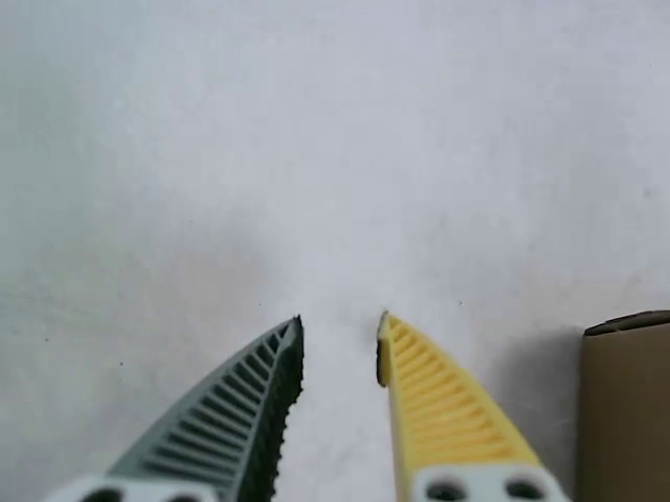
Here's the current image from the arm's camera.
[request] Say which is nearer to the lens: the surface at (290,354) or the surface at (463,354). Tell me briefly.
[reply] The surface at (290,354) is closer.
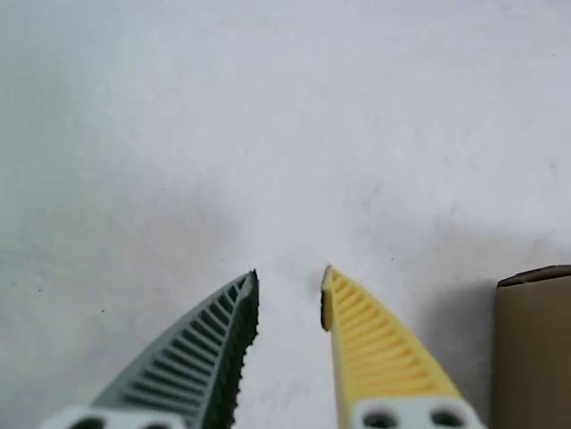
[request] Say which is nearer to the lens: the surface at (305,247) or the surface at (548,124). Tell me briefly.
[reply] The surface at (305,247) is closer.
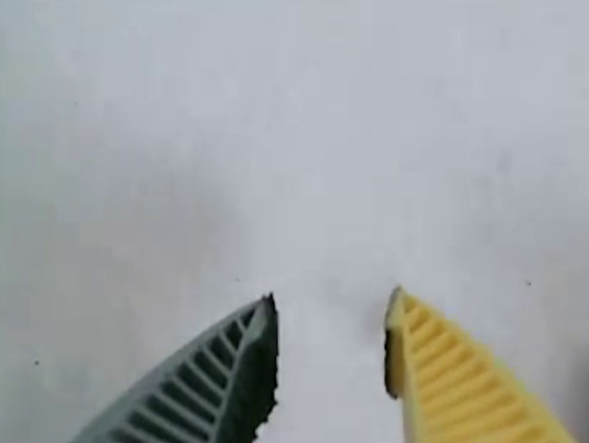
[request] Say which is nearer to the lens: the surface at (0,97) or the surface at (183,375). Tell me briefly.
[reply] The surface at (183,375) is closer.
